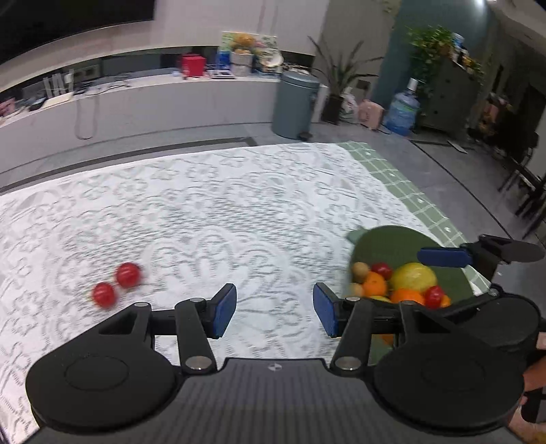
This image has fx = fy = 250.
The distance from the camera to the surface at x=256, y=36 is 1.348 m.
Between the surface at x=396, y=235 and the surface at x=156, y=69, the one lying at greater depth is the surface at x=156, y=69.
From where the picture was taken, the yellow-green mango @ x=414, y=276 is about 0.293 m away.
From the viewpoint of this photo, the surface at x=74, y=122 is 1.009 m away.
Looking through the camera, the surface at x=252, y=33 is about 1.336 m away.
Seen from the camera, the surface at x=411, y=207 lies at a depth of 0.509 m.
